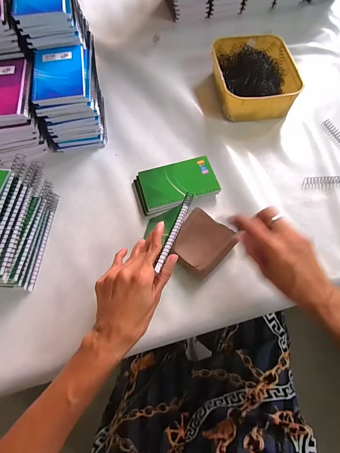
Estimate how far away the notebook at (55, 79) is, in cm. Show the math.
Edge pixels: (58, 48), (58, 105)
Real span ≈ 9.7 cm
Span in the image = 105 - 48 = 57 px
Focal length ≈ 270 px
Distance from the camera = focal length × real span / span in the image = 270 × 9.7 / 57 = 45.9 cm
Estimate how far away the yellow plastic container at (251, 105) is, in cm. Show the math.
Edge pixels: (213, 78), (301, 78)
Real span ≈ 18.7 cm
Span in the image = 301 - 213 = 88 px
Distance from the camera = focal length × real span / span in the image = 270 × 18.7 / 88 = 57.4 cm
